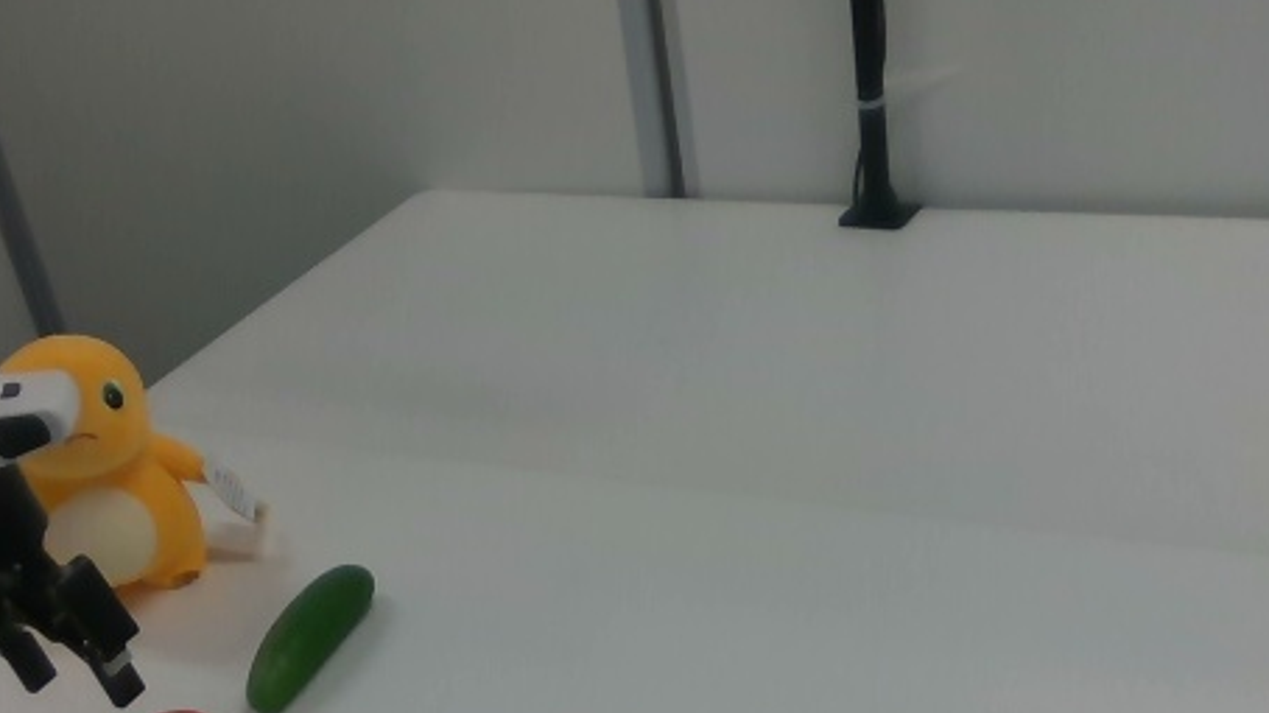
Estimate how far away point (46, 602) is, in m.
1.02
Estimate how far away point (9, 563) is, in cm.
99.9
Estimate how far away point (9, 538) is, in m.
1.00
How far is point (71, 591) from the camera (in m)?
0.99
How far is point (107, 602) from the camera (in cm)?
101.3
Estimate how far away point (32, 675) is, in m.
1.11
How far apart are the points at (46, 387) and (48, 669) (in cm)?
22.1
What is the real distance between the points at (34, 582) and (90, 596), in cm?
3.4
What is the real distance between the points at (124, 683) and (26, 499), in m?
0.13
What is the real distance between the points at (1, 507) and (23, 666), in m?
0.15
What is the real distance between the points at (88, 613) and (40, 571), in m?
0.04
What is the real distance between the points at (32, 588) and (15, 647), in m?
0.10
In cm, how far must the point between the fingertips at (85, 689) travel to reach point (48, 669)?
4.4
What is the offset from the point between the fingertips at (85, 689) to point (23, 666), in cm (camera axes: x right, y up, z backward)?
-4.4, 1.4, -1.2
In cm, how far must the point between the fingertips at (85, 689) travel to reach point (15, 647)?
5.4
